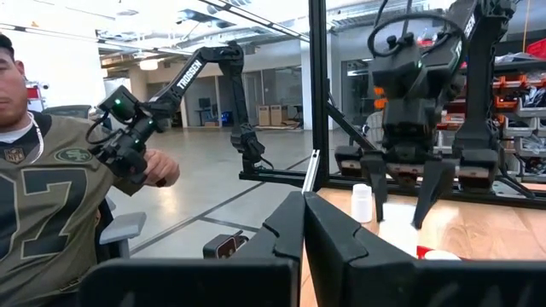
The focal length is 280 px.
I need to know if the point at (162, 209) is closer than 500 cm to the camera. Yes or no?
Yes.
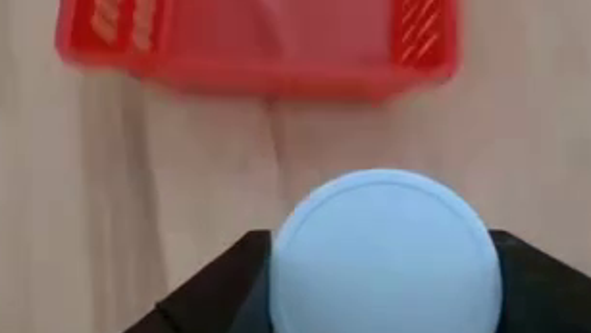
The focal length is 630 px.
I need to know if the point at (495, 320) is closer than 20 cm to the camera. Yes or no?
Yes.
